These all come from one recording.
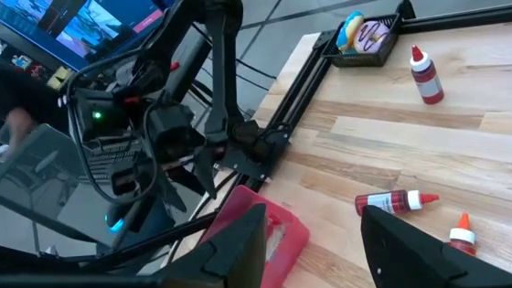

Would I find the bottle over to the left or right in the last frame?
Right.
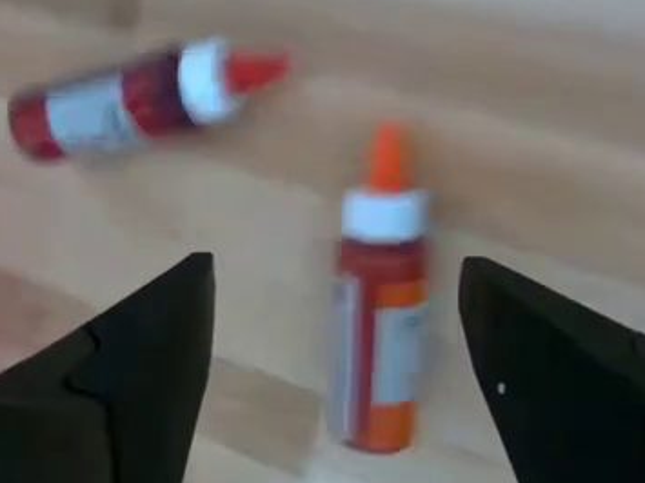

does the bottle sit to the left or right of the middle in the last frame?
Left.
